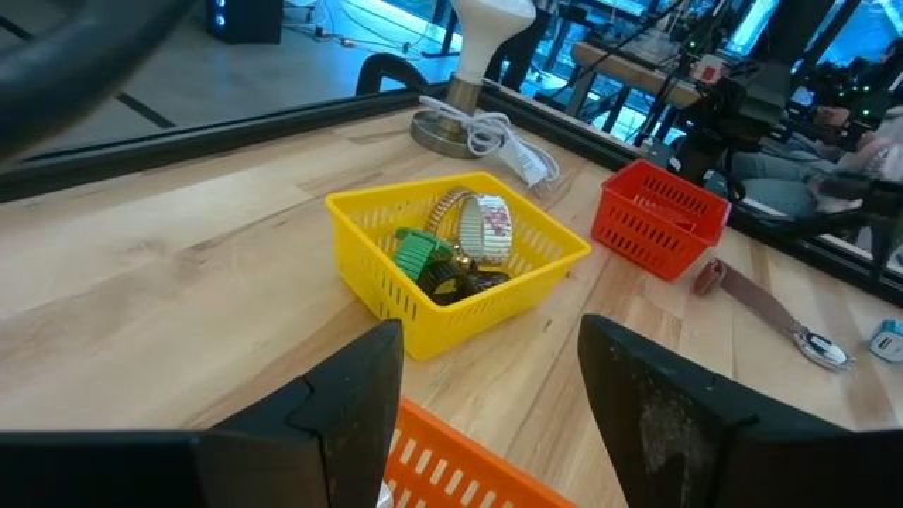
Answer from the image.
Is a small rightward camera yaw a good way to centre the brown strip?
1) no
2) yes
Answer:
2
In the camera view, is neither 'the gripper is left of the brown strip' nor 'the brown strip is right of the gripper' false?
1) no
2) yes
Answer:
2
